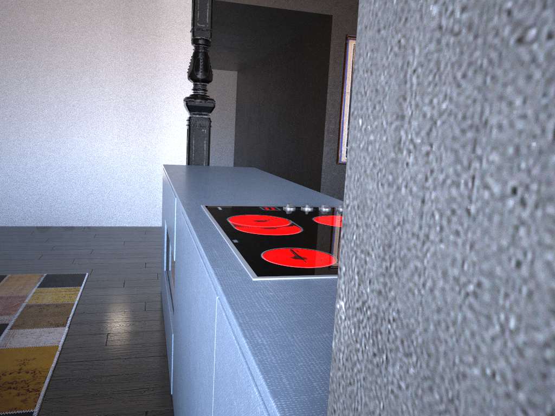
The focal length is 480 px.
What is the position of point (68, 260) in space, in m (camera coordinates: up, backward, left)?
(-0.39, -3.78, 1.64)

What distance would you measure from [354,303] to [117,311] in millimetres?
2800

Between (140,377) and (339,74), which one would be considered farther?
(339,74)

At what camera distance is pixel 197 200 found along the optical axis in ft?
5.29

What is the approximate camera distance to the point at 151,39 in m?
4.93

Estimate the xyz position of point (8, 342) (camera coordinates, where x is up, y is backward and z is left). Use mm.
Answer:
(-636, -2323, 1298)

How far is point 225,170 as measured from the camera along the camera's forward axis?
9.52 feet

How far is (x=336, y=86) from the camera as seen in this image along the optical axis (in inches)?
218

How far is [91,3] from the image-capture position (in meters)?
4.73

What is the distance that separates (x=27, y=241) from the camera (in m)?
4.31

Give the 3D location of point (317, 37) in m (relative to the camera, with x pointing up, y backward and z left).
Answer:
(2.12, -5.85, -0.49)

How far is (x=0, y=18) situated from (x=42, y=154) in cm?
131

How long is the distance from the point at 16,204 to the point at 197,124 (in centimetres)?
266

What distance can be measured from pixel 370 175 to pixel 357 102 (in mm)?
39

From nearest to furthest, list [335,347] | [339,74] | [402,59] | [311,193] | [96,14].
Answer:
1. [402,59]
2. [335,347]
3. [311,193]
4. [96,14]
5. [339,74]

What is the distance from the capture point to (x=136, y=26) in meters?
4.87

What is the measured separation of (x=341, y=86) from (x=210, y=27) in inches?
103

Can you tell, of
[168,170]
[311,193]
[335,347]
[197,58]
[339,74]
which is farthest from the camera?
[339,74]

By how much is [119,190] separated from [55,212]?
675mm

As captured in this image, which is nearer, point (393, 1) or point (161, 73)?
point (393, 1)

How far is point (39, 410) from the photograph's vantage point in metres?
1.81

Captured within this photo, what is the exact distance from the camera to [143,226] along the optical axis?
5212 millimetres

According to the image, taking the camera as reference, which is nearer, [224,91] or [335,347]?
[335,347]
